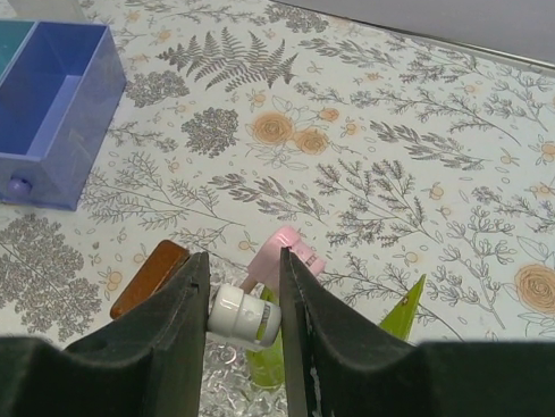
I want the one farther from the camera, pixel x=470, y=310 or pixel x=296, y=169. Pixel x=296, y=169.
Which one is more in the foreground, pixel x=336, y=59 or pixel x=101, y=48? Pixel x=101, y=48.
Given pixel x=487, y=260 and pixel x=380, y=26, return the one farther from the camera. Pixel x=380, y=26.
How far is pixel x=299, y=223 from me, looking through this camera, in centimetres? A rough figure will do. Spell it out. Thirty-eight centimetres.
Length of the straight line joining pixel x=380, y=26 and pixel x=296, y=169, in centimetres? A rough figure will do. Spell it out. Twenty-five centimetres.
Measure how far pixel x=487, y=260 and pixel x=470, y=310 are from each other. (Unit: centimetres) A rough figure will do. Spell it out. Five centimetres.
